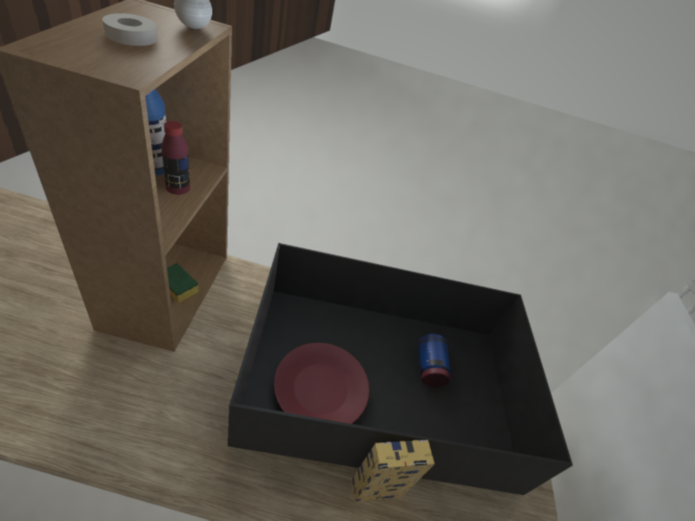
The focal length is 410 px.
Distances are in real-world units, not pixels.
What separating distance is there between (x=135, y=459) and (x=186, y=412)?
11.2 cm

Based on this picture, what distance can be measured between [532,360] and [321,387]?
0.461 metres

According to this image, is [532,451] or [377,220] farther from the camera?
[377,220]

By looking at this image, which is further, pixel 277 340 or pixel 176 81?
pixel 277 340

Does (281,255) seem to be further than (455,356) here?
No

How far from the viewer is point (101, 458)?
0.721m

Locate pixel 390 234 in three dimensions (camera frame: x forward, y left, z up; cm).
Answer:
(250.1, -26.1, 16.1)

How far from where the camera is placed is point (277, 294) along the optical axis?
1058 mm

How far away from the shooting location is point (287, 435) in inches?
28.52

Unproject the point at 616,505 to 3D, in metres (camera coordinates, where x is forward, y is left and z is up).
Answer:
(0.915, -0.597, -0.545)

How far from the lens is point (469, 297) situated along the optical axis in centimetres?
102.2

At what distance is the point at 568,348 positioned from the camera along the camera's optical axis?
7.048 ft

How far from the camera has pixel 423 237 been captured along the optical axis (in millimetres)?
2548

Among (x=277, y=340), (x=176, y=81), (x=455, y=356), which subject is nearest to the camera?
(x=176, y=81)

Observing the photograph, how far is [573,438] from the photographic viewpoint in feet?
3.664

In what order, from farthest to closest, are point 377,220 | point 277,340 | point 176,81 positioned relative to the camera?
point 377,220 → point 277,340 → point 176,81

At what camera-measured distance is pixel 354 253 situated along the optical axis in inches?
90.78

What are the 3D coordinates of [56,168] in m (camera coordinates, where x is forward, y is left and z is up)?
(0.598, 0.422, 0.133)

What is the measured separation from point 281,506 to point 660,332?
89.6 centimetres

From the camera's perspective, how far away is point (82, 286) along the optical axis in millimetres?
784

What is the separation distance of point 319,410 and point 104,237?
520mm

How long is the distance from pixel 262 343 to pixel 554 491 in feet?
2.957

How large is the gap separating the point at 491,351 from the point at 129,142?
36.98 inches
